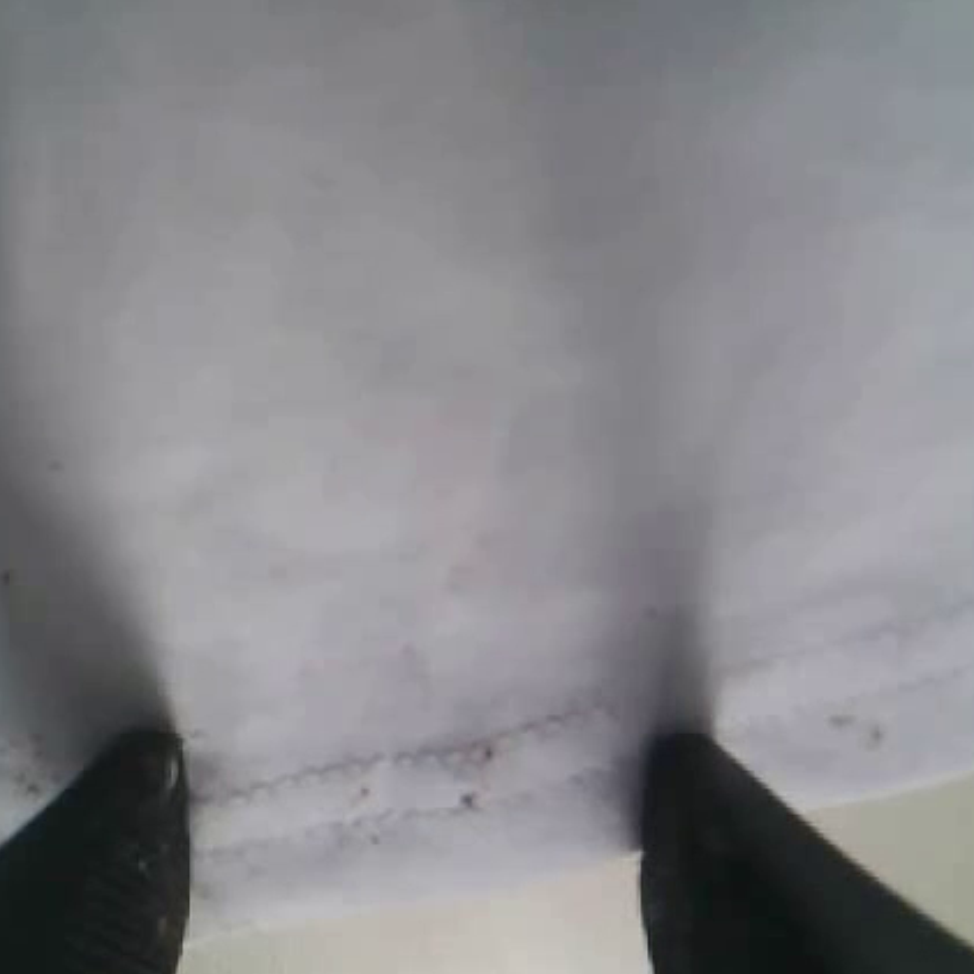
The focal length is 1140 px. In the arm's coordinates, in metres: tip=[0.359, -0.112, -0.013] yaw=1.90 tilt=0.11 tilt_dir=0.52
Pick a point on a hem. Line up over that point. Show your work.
Hem: at (371, 801)
Going straight down, the gripper lands at: (408, 806)
Offset right in the image ≈ -0.004 m
Offset up in the image ≈ 0.000 m
Image right, in the arm's axes = (cos(yaw), sin(yaw)) = (cos(1.90), sin(1.90)) = (-0.323, 0.946)
Image up, in the arm's axes = (-sin(yaw), cos(yaw)) = (-0.946, -0.323)
Move = offset right * image right + offset up * image up = -0.004 * (-0.323, 0.946) + 0.000 * (-0.946, -0.323) = (0.001, -0.004) m
New position = tip + move = (0.359, -0.112) + (0.001, -0.004) = (0.360, -0.116) m
Distance to move = sqrt(0.001^2 + (-0.004)^2) = 0.004 m
Lined up to begin with (within 0.02 m)? 0.004 < 0.02, so yes
